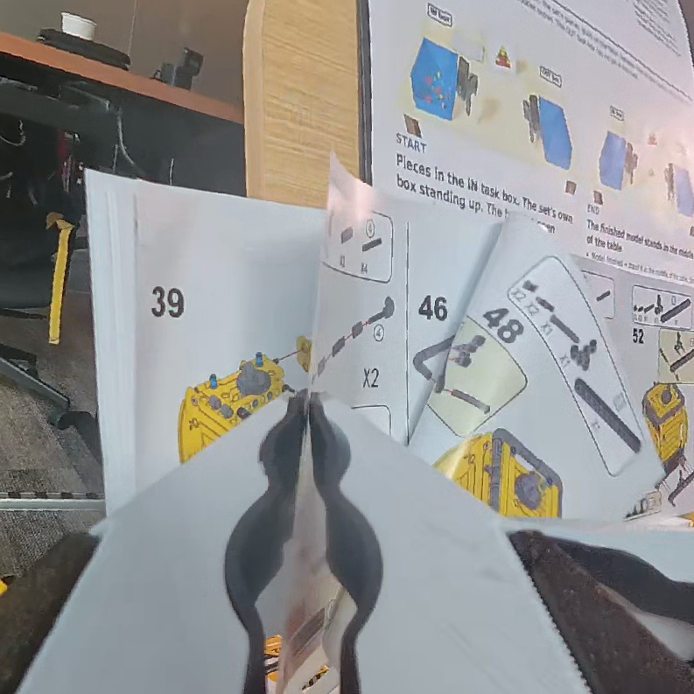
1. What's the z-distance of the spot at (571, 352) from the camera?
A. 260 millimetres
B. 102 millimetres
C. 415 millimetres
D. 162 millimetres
A
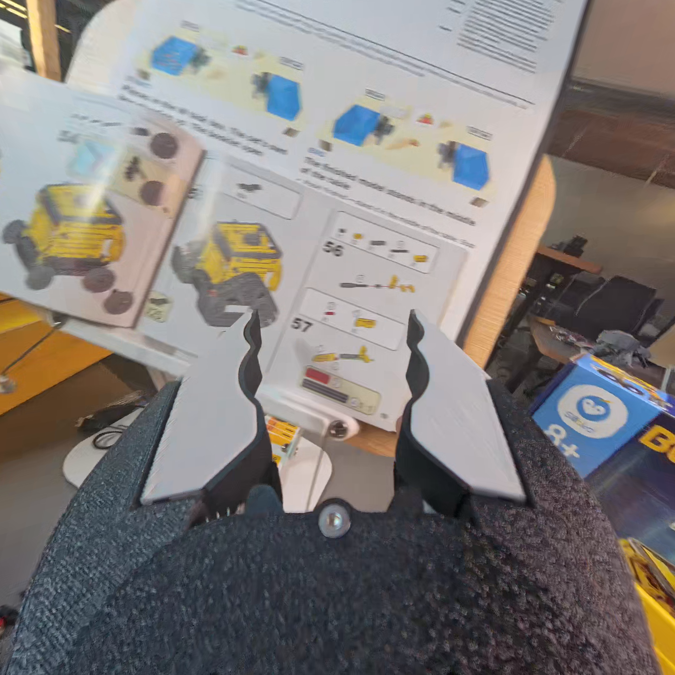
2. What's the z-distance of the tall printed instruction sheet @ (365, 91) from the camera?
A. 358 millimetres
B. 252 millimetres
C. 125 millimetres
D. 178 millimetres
D
